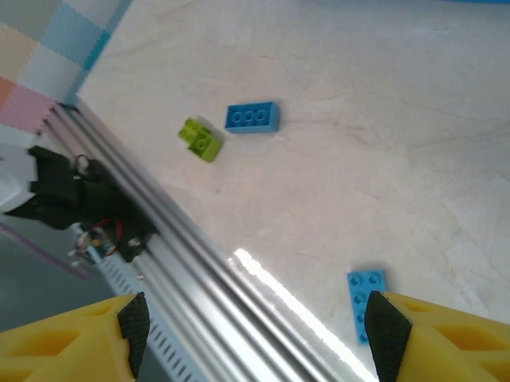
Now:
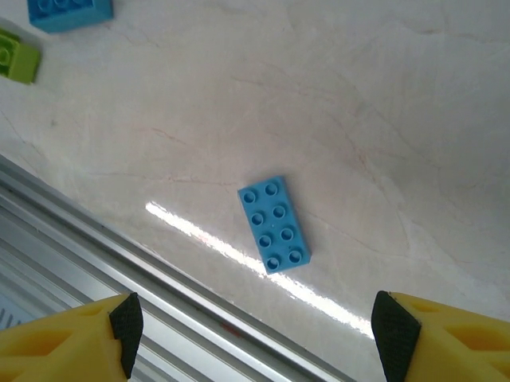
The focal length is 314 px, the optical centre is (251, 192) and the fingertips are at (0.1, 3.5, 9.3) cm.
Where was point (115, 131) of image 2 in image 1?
[260, 206]
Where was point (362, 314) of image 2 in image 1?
out of view
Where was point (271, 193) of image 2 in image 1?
[373, 282]
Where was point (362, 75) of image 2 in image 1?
[462, 208]
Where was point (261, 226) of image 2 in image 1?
[361, 305]
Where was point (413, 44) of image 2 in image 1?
[507, 194]
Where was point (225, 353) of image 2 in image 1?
out of view
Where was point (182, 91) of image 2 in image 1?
[315, 189]
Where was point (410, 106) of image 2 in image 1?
[501, 241]
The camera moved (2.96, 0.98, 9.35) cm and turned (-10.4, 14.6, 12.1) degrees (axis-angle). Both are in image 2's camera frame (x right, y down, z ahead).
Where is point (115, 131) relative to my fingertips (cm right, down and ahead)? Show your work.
Match in image 1: (260, 206)
Lens distortion: small
Corrected for the turn = (260, 206) rotated by (10.4, -14.6, -12.1) degrees = (176, 155)
Parallax in x = 176 - 115 = 61 px
Pixels from centre = 176 - 251 = -75 px
Depth = (focal length * move right - pixels from centre * move ahead) / parallax = (314 * 2.96 - (-75) * 9.35) / 61 = (929.44 - (-701.25)) / 61 = 1630.69 / 61 = 26.7 cm
Right of the camera = (x - centre x) * depth / focal length = (115 - 251) * 26.7 / 314 = -11.6 cm
Down from the camera = (y - centre y) * depth / focal length = (131 - 192) * 26.7 / 314 = -5.2 cm
Offset = (right, down, depth) - fingertips = (-11.6, -5.2, 26.7) - (0.1, 3.5, 9.3) = (-11.7, -8.7, 17.4) cm
Would closing now pinch that exact spot? no
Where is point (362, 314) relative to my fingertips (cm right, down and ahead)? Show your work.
Match in image 1: out of view, so can't triangulate
Depth: about 22.3 cm
Right of the camera = (x - centre x) * depth / focal length = (362 - 251) * 22.3 / 314 = 7.9 cm
Down from the camera = (y - centre y) * depth / focal length = (314 - 192) * 22.3 / 314 = 8.7 cm
Offset = (right, down, depth) - fingertips = (7.9, 8.7, 22.3) - (0.1, 3.5, 9.3) = (7.8, 5.2, 13.0) cm
Would closing now pinch that exact spot? no
